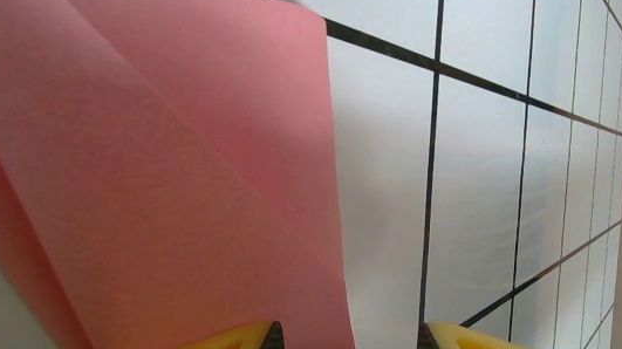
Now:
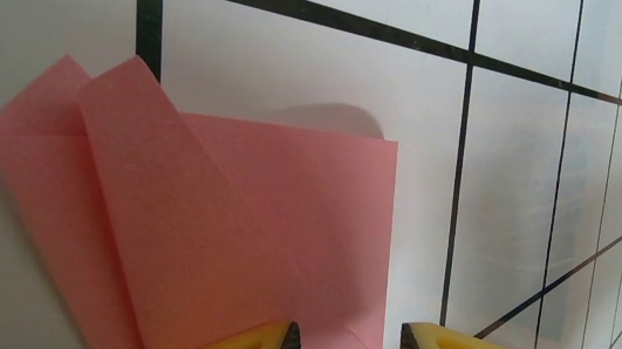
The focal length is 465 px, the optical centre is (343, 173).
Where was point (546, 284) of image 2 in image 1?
[516, 285]
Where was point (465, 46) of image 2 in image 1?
[431, 55]
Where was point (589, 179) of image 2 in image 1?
[550, 188]
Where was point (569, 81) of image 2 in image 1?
[526, 94]
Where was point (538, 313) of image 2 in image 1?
[510, 317]
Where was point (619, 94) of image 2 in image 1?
[571, 109]
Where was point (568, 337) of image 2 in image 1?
[540, 342]
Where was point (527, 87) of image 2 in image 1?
[488, 97]
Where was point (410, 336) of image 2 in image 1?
on the gripper
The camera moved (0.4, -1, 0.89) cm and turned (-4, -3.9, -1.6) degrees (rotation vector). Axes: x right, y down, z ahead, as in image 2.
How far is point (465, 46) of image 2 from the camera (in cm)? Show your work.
In image 1: (431, 55)
Lens distortion: small
Without the rotation = (431, 55) rotated by (4, 3.9, 1.6) degrees = (470, 21)
Parallax in y = 21 - 46 = -25 px
Pixels from centre = 21 - 173 = -152 px
Depth = (focal length * move down - pixels from centre * move ahead) / parallax = (465 * (-1) - (-152) * 0.89) / (-25) = (-465 - (-135.28)) / (-25) = -329.72 / (-25) = 13.2 cm
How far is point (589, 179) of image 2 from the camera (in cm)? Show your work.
In image 1: (550, 188)
Lens distortion: small
Without the rotation = (550, 188) rotated by (4, 3.9, 1.6) degrees = (589, 162)
Parallax in y = 162 - 179 = -17 px
Pixels from centre = 162 - 173 = -11 px
Depth = (focal length * move down - pixels from centre * move ahead) / parallax = (465 * (-1) - (-11) * 0.89) / (-17) = (-465 - (-9.79)) / (-17) = -455.21 / (-17) = 26.8 cm
